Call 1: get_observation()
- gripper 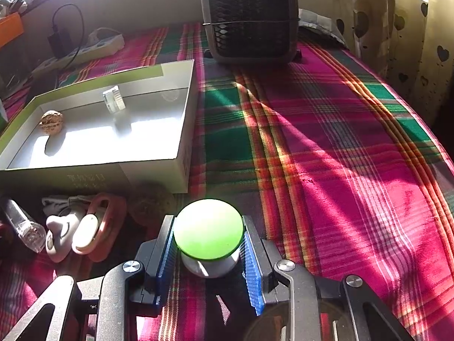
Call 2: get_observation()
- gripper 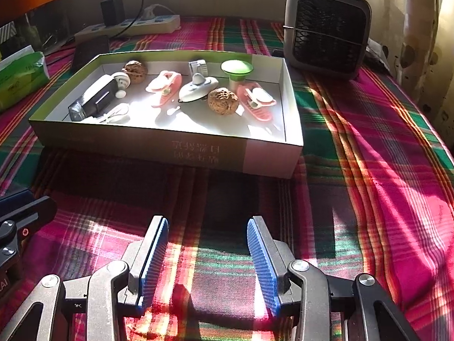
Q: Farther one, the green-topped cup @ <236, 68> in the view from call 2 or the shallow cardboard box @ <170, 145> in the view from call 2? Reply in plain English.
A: Comparing how far the green-topped cup @ <236, 68> in the view from call 2 and the shallow cardboard box @ <170, 145> in the view from call 2 are from the camera, the farther is the green-topped cup.
